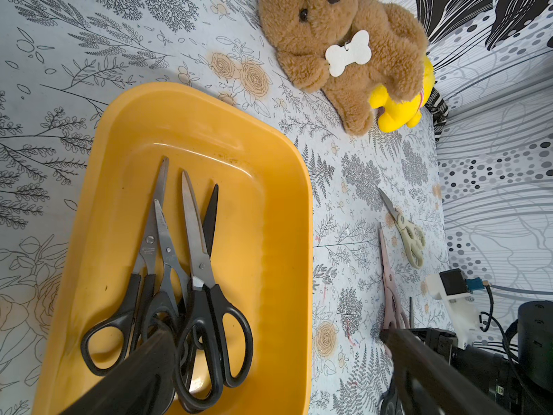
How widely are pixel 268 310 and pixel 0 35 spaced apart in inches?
10.84

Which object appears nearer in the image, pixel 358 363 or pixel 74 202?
pixel 74 202

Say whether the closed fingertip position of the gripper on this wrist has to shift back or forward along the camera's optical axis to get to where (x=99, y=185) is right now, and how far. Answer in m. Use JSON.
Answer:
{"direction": "forward", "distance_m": 0.031}

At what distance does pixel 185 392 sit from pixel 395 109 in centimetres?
49.1

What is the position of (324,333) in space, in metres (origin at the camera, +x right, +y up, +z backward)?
(0.062, -0.152, -0.298)

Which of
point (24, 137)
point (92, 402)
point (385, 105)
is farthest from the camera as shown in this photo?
point (385, 105)

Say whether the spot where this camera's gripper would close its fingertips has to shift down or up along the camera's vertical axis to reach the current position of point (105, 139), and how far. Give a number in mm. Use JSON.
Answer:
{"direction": "up", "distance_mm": 85}

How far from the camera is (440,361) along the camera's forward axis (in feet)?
0.244

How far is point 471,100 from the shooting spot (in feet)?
2.215

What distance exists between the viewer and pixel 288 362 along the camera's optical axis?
0.660 ft

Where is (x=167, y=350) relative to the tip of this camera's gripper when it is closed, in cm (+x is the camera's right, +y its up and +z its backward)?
(-4.6, -0.5, -0.3)

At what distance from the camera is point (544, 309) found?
0.240 m

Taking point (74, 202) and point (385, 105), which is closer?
point (74, 202)

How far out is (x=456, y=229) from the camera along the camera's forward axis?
68.6 cm

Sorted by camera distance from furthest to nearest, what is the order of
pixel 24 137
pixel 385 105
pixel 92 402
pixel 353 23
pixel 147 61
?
pixel 385 105, pixel 353 23, pixel 147 61, pixel 24 137, pixel 92 402

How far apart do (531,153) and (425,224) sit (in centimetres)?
33.9

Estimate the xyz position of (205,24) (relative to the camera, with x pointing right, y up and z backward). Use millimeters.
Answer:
(-77, 185, -253)

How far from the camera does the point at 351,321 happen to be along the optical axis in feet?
1.100

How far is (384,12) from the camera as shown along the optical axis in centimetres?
30.3

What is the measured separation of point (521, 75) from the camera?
59.1 centimetres

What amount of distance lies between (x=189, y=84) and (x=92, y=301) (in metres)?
0.193

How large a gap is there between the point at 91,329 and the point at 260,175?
18.0cm

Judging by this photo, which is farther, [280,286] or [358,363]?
[358,363]

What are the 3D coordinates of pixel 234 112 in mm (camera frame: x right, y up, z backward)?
(-32, 69, -180)

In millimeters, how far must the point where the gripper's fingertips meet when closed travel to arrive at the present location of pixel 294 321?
119

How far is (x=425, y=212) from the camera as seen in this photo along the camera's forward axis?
1.878 ft

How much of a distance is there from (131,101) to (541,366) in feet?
1.309
